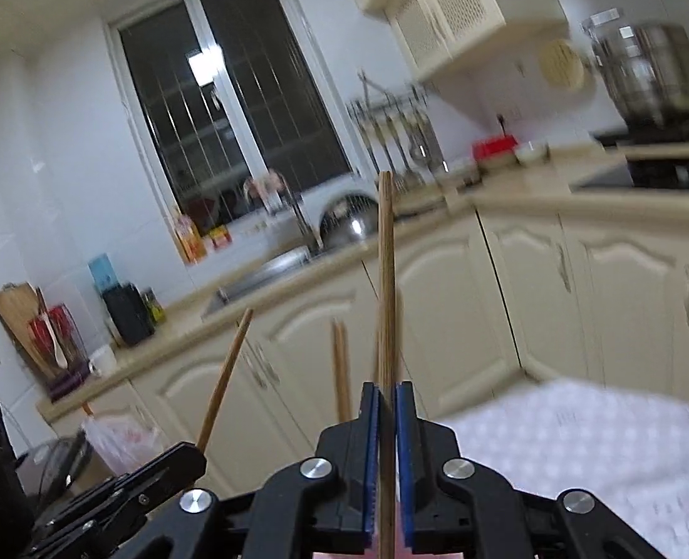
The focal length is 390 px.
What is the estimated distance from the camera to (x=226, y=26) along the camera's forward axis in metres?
1.547

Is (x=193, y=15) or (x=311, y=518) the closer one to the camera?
(x=311, y=518)

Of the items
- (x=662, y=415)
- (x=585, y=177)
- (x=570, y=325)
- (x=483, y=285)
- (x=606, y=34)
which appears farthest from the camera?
(x=483, y=285)

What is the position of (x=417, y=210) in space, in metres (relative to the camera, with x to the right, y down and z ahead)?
(0.248, -0.241, 1.303)

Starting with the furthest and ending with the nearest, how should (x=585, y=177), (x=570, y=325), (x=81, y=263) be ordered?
1. (x=81, y=263)
2. (x=570, y=325)
3. (x=585, y=177)

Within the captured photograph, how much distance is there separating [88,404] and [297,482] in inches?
54.26

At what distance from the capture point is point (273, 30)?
1595 mm

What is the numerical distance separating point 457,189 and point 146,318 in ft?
4.351

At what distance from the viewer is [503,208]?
3.572 ft

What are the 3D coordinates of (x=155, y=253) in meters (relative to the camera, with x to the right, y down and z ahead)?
(-0.846, -0.123, 1.583)

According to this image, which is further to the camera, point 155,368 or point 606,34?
point 155,368

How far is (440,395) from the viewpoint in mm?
1351

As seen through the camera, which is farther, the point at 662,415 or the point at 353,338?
the point at 353,338

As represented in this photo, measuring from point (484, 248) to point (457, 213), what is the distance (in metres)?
0.162

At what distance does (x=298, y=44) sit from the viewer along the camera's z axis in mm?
1633

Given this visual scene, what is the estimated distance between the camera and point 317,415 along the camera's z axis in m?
1.253

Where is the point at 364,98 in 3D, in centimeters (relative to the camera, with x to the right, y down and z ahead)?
(7.4, -84.2, 166.4)

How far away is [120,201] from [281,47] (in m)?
1.029

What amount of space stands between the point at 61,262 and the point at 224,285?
0.765 meters

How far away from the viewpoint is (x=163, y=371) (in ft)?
3.658

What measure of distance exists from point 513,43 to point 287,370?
4.984 feet

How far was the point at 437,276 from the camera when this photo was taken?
1260mm

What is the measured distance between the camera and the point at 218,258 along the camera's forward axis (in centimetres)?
168.1
